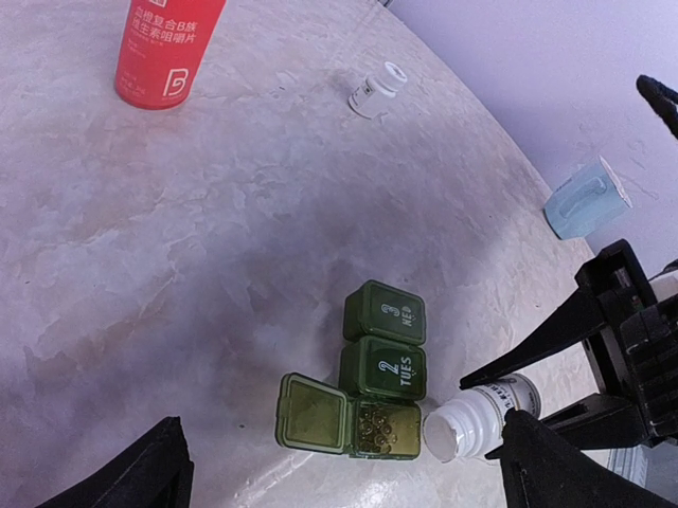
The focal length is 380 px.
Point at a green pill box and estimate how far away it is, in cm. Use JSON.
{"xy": [382, 311], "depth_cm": 18.3}
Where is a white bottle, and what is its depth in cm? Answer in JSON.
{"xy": [464, 428], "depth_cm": 14.1}
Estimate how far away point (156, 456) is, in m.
0.08
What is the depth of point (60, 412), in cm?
10.8
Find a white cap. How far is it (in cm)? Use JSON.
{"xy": [392, 76], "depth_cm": 28.6}
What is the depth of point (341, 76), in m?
0.34
